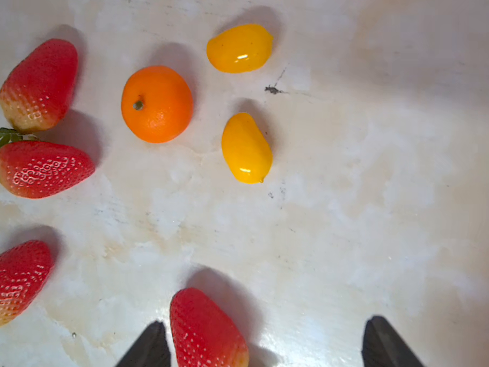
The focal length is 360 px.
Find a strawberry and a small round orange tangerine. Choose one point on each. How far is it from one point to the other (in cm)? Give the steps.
Strawberry: pixel (2, 288), depth ≈ 22.9 cm
Small round orange tangerine: pixel (157, 104), depth ≈ 20.5 cm
Gap across the image ≈ 15.0 cm
Depth gap = 22.9 - 20.5 = 2.4 cm
Straight-line distance = sqrt(gap across the image^2 + depth gap^2) = sqrt(15.0^2 + 2.4^2) = 15.2 cm
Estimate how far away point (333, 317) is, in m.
0.210
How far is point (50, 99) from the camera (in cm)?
22.6
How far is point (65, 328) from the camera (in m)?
0.249
